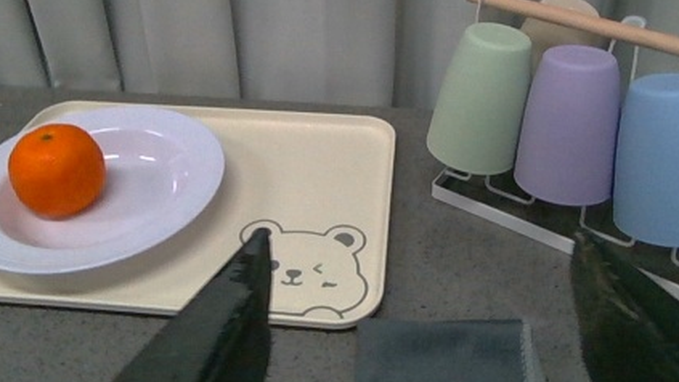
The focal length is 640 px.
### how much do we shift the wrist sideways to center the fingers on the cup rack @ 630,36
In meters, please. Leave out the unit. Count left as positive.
-0.196

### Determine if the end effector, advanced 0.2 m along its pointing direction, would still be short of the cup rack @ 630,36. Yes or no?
yes

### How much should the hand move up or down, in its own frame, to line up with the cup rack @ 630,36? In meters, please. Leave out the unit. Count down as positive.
0.128

